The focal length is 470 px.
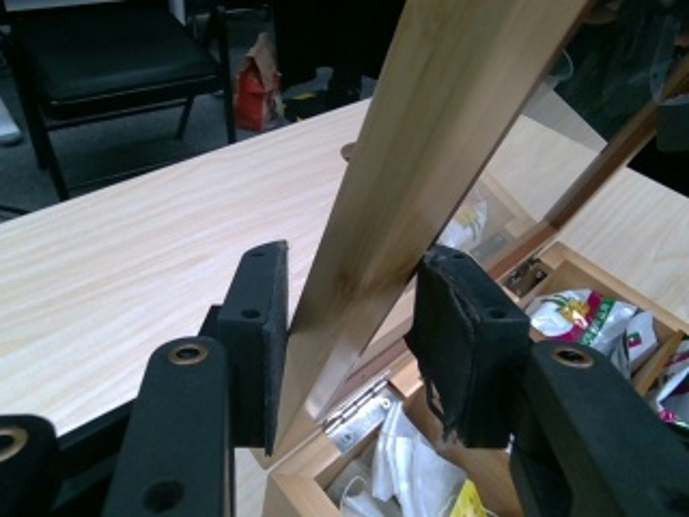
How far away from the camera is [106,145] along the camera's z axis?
1401mm

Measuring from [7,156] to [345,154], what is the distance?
132.5 centimetres

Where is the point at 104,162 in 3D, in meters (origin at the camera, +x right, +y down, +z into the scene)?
(-0.714, -0.285, 1.340)

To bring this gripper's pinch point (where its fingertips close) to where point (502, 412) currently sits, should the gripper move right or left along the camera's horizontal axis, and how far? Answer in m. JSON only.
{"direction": "right", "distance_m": 0.024}

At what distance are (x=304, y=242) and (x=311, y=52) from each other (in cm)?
149.2

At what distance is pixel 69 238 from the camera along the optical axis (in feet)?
1.09

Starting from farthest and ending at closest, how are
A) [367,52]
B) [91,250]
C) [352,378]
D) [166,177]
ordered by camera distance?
[367,52]
[166,177]
[91,250]
[352,378]

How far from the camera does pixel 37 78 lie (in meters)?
0.89

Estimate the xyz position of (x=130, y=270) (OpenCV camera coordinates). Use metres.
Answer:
(-0.152, 0.008, 0.321)

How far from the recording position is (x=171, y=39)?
107.7cm

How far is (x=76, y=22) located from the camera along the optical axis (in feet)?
3.51

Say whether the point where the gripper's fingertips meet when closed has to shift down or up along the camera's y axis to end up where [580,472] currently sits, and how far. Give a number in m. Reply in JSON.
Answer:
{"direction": "down", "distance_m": 0.017}

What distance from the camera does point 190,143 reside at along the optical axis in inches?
58.18

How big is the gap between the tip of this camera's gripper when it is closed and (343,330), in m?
0.02

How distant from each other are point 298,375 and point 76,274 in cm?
26.0

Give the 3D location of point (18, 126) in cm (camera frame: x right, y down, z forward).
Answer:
(-103.3, -41.9, 140.5)

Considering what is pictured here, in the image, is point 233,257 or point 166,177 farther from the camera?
point 166,177

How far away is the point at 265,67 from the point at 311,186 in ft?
3.98

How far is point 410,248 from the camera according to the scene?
8.7cm

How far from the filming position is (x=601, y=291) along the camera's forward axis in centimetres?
28.3

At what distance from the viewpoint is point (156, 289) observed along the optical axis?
1.029ft

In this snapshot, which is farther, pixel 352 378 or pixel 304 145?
pixel 304 145

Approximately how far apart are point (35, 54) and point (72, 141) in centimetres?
50.2

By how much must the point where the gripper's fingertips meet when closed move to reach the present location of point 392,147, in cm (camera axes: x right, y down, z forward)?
(0.5, -2.4, -4.2)

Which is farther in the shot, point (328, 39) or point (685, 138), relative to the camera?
point (328, 39)

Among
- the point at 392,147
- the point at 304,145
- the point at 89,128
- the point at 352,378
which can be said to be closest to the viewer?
the point at 392,147

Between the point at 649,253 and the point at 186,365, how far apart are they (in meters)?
0.47
